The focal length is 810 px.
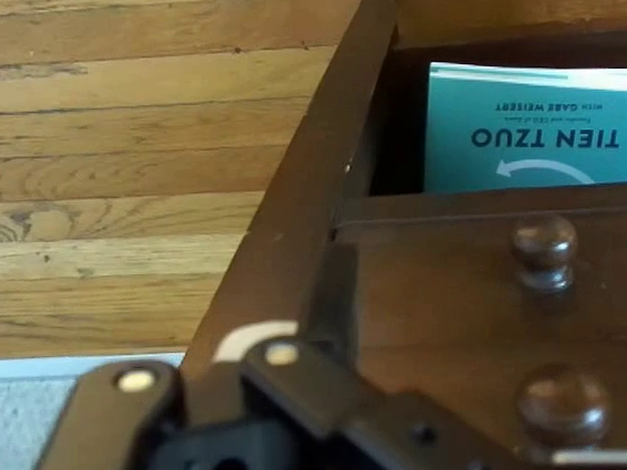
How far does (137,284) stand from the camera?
3.292ft

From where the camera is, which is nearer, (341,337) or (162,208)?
(341,337)

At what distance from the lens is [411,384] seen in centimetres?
27.7

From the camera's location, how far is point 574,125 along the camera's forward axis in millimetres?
542

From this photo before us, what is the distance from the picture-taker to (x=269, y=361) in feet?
0.379

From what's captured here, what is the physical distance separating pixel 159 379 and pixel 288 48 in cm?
72.7

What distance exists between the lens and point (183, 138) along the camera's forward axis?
886mm

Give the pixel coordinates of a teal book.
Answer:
(546, 127)

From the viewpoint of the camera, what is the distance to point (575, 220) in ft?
1.133

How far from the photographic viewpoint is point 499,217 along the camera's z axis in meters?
0.362

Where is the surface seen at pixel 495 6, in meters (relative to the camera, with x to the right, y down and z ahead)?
(0.173, -0.218, 0.744)

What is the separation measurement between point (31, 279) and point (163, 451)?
975mm

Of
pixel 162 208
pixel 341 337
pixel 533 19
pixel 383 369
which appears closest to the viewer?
pixel 341 337

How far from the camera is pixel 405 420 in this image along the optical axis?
9.4 centimetres

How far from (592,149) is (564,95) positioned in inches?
1.82

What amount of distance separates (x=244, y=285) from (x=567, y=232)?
133 millimetres

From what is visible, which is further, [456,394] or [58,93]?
[58,93]

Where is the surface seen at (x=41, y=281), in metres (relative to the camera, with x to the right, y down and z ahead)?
(-0.320, 0.053, 1.028)
